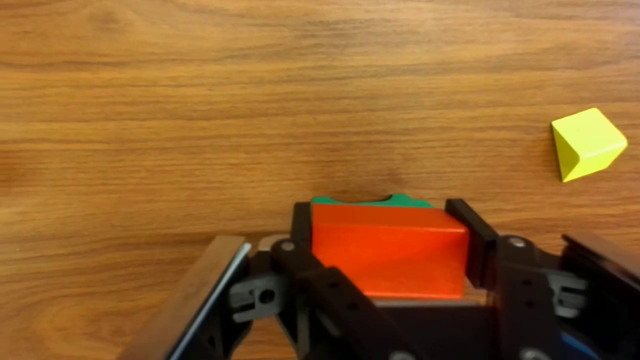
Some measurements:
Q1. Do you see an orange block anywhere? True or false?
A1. True

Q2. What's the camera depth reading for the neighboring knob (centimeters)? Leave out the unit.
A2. No neighboring knob visible

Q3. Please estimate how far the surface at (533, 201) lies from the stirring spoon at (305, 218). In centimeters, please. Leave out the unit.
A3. Not visible

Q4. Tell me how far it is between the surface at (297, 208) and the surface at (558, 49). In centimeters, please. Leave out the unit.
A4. 18.7

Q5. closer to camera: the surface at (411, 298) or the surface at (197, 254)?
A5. surface at (411, 298)

